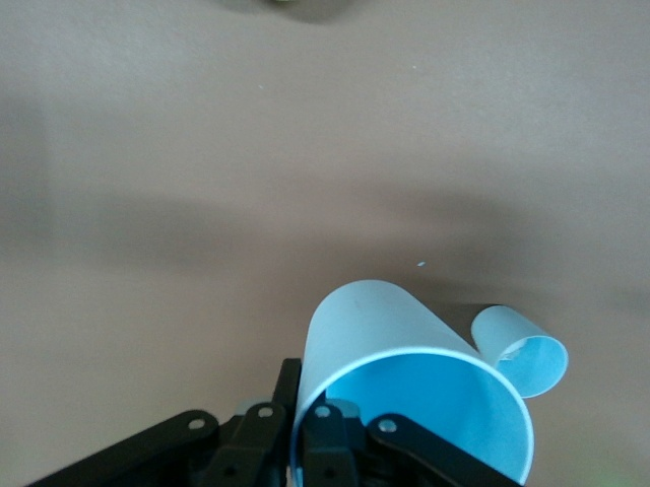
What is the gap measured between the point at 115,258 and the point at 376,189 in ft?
0.933

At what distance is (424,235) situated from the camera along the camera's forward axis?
427mm

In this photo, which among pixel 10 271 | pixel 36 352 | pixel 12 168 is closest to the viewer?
pixel 12 168

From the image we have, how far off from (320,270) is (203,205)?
14.1 centimetres

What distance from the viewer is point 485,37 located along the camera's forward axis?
0.362 metres

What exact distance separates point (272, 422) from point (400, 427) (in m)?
0.037

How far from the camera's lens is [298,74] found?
1.192 ft

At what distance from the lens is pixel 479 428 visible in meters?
0.151

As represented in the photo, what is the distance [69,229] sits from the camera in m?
0.401

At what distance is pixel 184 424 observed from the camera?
0.109m

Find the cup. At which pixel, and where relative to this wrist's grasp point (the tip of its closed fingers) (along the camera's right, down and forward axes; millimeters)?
[406, 350], offset (33, -32, -50)

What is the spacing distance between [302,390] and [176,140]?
32.0 cm

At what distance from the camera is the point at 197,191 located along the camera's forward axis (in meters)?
0.395

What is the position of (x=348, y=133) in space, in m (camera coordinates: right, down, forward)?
(0.020, -0.112, 0.385)

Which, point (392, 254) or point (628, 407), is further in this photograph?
point (628, 407)

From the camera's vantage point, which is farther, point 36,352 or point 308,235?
point 36,352

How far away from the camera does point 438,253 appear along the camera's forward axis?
0.436m

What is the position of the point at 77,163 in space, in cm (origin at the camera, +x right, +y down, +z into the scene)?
(-24.3, -8.2, 37.9)
